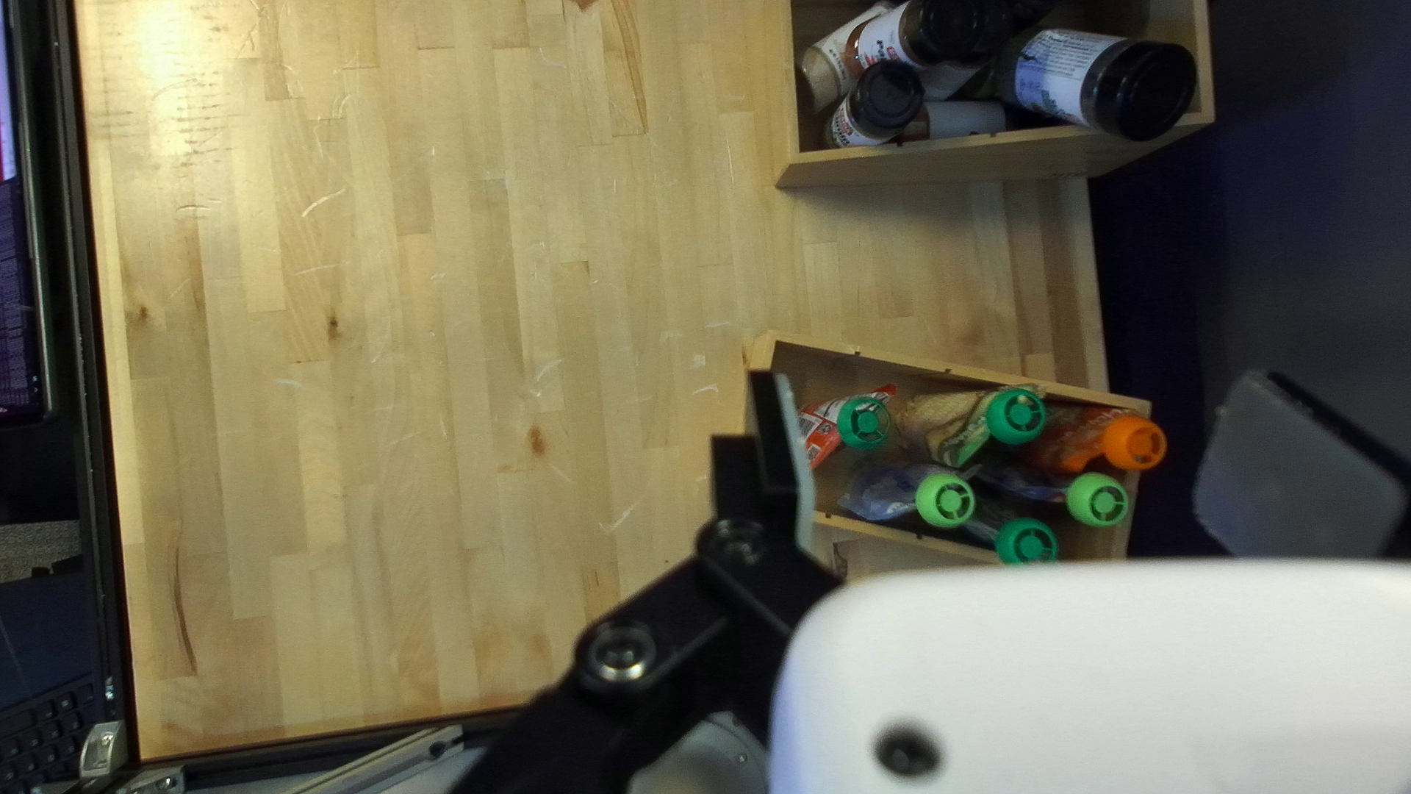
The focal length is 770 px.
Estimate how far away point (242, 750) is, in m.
0.563
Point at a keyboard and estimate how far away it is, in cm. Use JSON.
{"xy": [46, 726], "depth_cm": 55.8}
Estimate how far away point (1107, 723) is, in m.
0.069
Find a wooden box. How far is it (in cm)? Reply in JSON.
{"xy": [1065, 150], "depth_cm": 54.6}
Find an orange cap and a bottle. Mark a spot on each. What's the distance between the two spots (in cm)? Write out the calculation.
Orange cap: at (1134, 440), depth ≈ 45.0 cm
Bottle: at (1099, 81), depth ≈ 45.9 cm
Offset in the image plane ≈ 21.3 cm
Depth offset = 45.9 − 45.0 = 0.9 cm
Straight-line distance = √(offset in the image plane² + depth offset²) = √(21.3² + 0.9²) = 21.3 cm
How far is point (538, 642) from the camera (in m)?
0.587
